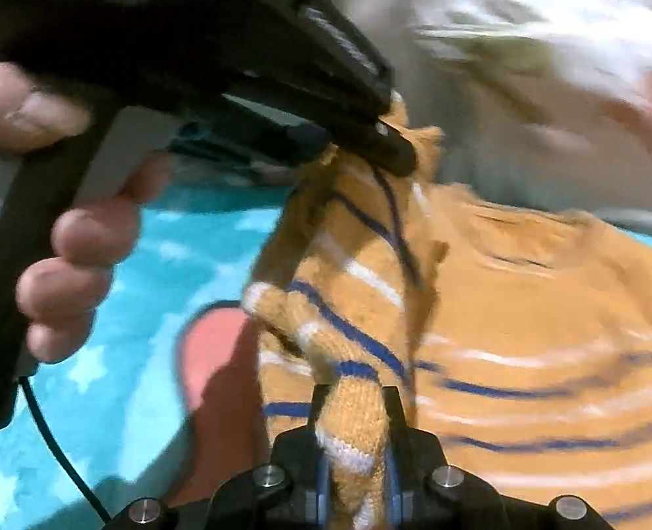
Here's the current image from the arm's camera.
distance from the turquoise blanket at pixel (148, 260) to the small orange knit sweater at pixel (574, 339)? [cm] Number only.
41.5
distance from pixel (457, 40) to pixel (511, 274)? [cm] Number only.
18.4
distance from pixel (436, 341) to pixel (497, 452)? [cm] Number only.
8.0
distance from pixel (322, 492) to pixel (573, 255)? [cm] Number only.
27.1
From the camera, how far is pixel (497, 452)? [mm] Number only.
182
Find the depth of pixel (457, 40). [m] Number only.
0.268
